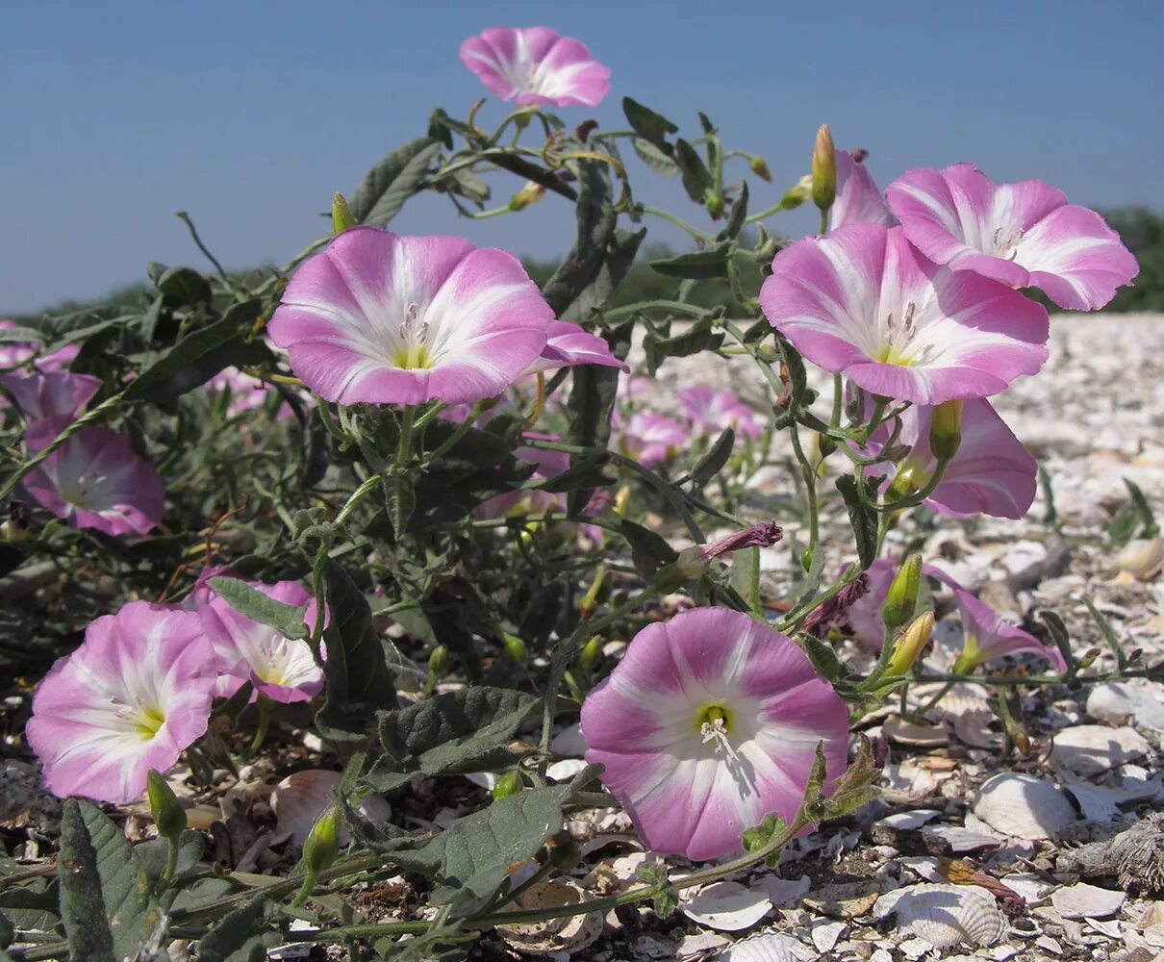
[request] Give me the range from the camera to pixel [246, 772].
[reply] It's roughly 20.0cm from the lens.
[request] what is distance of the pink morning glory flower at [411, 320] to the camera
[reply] Its depth is about 16.7cm.
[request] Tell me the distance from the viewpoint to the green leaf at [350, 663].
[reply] Approximately 17.8cm.
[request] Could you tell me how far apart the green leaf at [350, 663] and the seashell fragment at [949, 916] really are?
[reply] approx 6.5cm
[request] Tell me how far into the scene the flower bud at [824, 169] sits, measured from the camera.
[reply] I'd say 18.7cm.
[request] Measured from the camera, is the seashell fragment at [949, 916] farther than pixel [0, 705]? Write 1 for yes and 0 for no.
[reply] 0
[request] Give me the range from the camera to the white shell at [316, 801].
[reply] Its depth is about 18.8cm.
